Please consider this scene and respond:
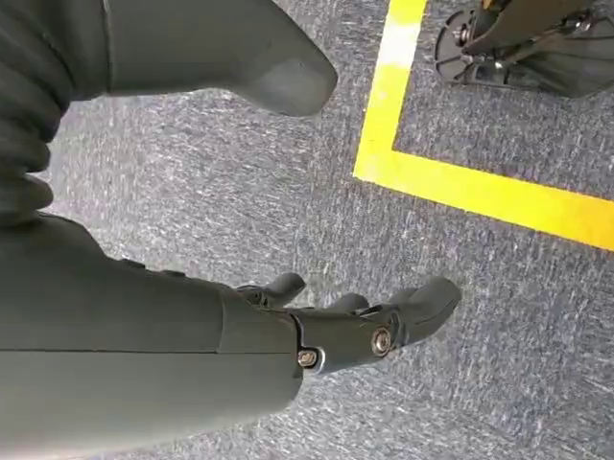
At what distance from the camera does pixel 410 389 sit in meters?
0.645

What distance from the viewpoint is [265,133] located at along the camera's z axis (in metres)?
0.778

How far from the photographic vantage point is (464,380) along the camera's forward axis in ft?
1.939

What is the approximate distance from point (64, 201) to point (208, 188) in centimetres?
60.2

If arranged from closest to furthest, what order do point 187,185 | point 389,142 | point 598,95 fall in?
point 598,95 → point 389,142 → point 187,185

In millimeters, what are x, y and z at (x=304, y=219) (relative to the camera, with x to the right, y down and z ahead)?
(-2, -18, 739)

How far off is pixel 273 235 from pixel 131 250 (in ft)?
1.533

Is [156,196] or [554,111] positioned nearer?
[554,111]

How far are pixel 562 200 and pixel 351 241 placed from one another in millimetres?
317

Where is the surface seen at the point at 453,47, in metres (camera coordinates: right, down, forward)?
(0.197, -0.246, 0.542)

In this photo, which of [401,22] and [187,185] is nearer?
[401,22]

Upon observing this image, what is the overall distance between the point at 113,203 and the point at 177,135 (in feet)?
0.981

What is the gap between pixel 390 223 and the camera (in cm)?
63.8

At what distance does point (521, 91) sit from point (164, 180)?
0.750 metres

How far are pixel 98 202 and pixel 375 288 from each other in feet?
2.702

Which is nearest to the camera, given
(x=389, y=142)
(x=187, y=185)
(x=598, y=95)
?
(x=598, y=95)

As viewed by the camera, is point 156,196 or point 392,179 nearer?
point 392,179

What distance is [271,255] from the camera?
0.795m

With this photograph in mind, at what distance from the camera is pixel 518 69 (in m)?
0.487

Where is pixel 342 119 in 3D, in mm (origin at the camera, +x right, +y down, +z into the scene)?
(59, -181, 677)

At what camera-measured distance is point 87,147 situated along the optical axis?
1140 millimetres

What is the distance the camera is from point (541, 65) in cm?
47.3

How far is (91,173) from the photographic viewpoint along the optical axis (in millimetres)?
1143
